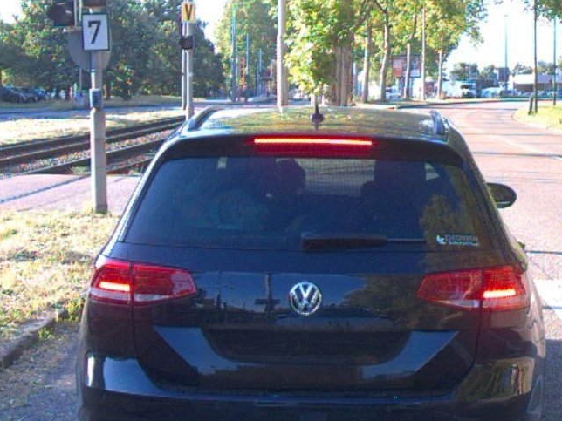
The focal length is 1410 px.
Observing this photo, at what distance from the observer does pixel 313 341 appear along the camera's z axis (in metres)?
4.77

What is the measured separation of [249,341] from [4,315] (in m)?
4.41

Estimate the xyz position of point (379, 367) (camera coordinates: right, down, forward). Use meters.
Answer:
(0.33, 0.50, 4.74)

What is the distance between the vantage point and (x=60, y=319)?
29.8ft

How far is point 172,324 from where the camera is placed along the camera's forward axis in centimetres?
490

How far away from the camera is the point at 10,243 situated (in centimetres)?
1314

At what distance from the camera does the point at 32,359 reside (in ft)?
26.6

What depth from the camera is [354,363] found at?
4.78 meters

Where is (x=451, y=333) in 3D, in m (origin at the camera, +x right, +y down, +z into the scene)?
(0.58, 0.40, 4.81)

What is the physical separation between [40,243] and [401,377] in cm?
868

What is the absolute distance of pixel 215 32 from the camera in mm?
27756

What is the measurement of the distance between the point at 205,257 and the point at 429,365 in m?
0.83

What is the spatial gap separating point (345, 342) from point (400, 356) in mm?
193

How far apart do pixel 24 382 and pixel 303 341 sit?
3192 mm

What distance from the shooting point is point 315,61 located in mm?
40553

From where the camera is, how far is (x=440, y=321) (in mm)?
4793

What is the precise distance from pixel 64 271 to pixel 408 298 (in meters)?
6.81

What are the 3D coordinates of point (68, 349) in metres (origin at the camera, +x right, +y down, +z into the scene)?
(-1.25, 0.78, 8.54)
